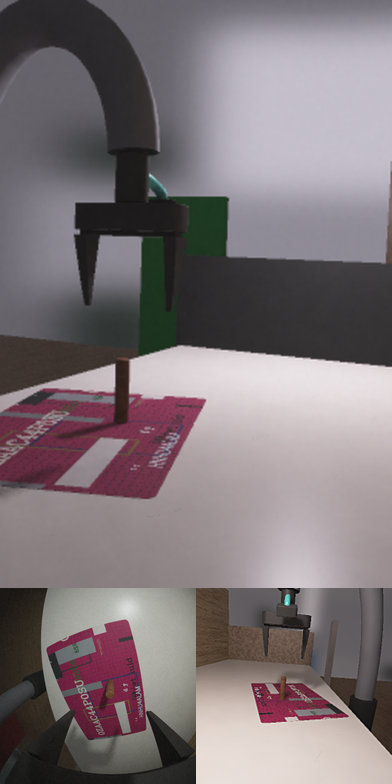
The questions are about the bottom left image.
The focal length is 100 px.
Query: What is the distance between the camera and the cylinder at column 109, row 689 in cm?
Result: 19.1 centimeters.
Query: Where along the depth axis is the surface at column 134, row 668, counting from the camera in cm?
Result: 23.8 centimeters.
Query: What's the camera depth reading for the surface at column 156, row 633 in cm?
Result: 19.2 centimeters.
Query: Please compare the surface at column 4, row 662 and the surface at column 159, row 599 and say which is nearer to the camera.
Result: The surface at column 159, row 599.
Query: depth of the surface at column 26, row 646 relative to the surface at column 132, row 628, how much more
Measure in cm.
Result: 78.6 centimeters.
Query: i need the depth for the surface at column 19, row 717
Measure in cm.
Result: 158.4 centimeters.
